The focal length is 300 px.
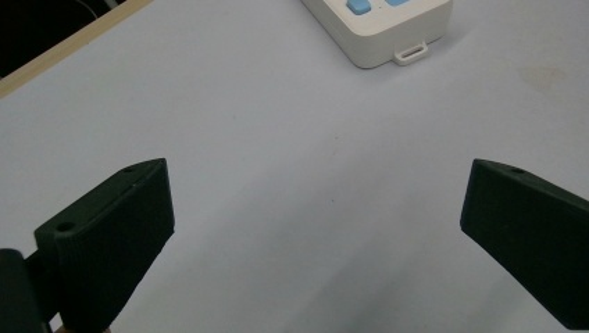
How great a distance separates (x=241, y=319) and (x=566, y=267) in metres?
0.126

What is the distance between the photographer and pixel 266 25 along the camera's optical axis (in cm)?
26.7

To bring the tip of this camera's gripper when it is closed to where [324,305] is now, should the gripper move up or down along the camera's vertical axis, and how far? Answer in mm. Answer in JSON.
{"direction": "down", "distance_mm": 58}

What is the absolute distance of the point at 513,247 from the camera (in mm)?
78

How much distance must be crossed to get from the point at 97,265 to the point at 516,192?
0.099 meters

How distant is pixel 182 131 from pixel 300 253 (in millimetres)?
128

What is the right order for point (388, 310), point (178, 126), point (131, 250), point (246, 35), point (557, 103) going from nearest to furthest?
point (131, 250) < point (388, 310) < point (557, 103) < point (178, 126) < point (246, 35)

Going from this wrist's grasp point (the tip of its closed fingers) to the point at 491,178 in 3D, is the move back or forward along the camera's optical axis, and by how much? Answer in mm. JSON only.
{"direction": "back", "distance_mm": 30}

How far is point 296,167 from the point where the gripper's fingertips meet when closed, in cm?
7.0

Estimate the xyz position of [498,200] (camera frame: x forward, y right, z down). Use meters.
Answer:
(0.081, 0.056, 0.009)

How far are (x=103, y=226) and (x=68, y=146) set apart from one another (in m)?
0.226

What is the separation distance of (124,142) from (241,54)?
0.381ft

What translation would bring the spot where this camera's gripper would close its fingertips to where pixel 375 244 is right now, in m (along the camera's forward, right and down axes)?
(0.036, 0.030, 0.032)

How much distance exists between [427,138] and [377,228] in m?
0.063

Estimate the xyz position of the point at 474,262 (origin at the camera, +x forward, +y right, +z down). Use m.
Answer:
(0.135, 0.082, 0.044)

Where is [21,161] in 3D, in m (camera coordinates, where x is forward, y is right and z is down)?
(0.242, -0.220, -0.004)

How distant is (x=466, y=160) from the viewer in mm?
161

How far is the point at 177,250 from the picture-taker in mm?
170

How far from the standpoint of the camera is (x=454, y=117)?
0.579ft

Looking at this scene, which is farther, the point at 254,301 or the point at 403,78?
the point at 403,78

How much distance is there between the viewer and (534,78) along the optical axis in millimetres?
179

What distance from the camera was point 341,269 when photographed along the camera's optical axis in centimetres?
14.6

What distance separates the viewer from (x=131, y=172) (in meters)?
0.082

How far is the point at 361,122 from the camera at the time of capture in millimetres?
189

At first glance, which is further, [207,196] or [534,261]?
[207,196]

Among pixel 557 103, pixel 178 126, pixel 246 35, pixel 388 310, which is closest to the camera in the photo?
pixel 388 310

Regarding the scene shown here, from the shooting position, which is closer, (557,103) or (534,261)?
(534,261)
